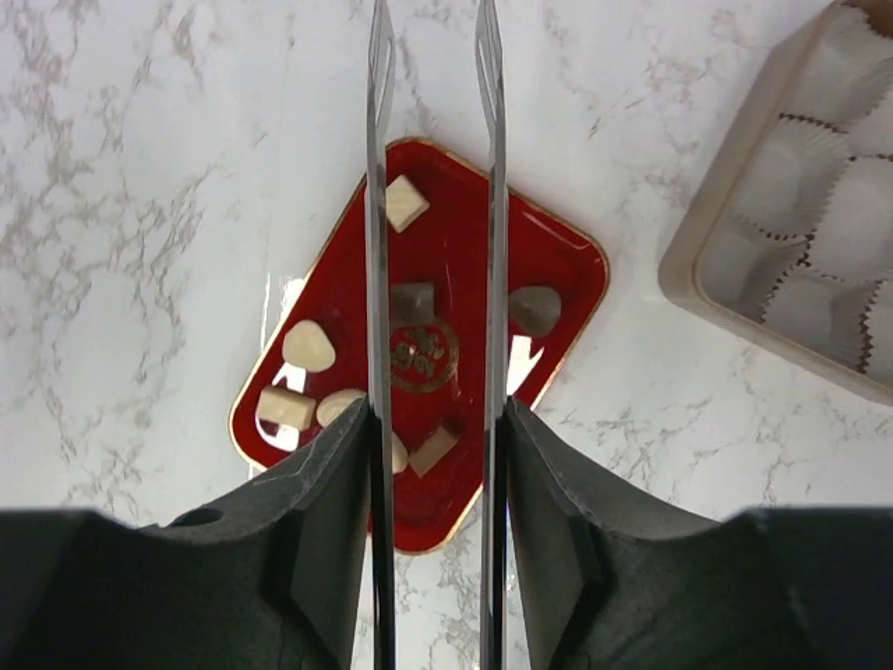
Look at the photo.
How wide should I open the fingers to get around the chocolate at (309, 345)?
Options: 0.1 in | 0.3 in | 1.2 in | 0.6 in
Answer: 1.2 in
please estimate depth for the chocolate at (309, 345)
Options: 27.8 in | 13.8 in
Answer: 13.8 in
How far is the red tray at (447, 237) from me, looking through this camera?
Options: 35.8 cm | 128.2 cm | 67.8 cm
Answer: 35.8 cm
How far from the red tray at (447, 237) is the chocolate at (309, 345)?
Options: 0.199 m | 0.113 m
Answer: 0.113 m
